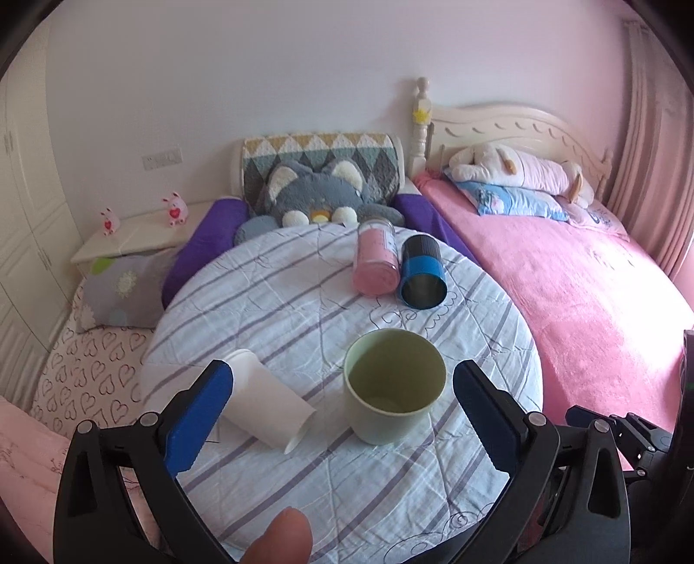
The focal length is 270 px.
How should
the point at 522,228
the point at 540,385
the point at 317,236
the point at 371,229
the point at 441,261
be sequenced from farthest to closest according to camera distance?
the point at 522,228, the point at 317,236, the point at 371,229, the point at 441,261, the point at 540,385

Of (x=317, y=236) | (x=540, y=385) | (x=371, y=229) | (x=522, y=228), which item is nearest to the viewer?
(x=540, y=385)

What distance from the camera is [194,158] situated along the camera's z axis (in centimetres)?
109.9

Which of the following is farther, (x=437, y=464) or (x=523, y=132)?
(x=523, y=132)

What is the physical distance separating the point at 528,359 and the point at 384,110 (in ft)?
3.932

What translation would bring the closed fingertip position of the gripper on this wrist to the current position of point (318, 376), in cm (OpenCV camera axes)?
(-2.5, 6.7, 15.8)

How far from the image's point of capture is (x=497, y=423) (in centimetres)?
6.9

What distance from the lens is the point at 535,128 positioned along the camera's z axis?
1022mm

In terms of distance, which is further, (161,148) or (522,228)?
(161,148)

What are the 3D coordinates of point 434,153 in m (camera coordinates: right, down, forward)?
(0.469, -0.662, 1.162)

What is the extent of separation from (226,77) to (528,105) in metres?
1.603

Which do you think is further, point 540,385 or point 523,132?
point 523,132

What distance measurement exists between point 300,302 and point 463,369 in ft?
0.977

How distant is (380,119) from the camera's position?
108.2 centimetres

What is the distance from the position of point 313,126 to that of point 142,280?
1.004 meters

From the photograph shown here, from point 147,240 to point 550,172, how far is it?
209.4 centimetres

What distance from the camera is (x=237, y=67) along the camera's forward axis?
0.843 meters

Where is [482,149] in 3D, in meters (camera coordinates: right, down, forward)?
(0.668, -0.643, 1.018)

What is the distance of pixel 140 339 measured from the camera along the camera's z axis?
80.3 cm

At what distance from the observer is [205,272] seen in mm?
431

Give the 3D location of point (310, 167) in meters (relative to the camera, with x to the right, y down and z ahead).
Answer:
(-0.123, -0.483, 1.016)

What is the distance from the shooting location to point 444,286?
34.1 centimetres

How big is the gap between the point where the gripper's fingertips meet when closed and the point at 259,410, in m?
0.124

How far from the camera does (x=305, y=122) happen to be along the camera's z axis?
1.070 m

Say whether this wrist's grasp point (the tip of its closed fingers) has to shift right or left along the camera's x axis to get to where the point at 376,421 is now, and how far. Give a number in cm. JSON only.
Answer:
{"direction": "right", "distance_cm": 2.6}

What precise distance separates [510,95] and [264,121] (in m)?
1.306

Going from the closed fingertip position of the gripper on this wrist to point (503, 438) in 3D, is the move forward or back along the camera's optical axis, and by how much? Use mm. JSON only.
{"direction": "back", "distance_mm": 67}
